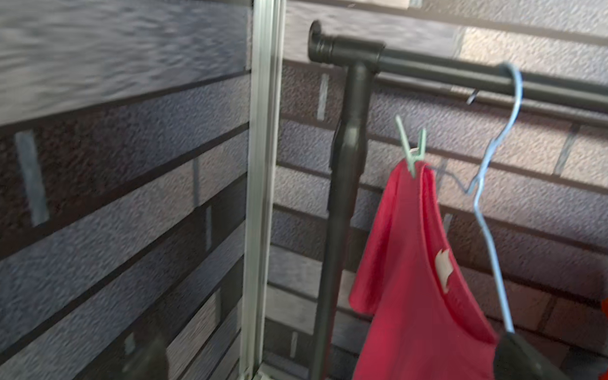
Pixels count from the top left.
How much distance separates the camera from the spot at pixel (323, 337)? About 14.6 in from the camera.
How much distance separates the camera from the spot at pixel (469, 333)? About 10.2 in from the camera.
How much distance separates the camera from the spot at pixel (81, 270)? About 13.0 in from the camera.
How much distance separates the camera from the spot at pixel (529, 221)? About 19.0 in from the camera.
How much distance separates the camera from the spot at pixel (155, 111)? About 13.9 in from the camera.
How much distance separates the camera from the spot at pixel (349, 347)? About 28.0 in from the camera.
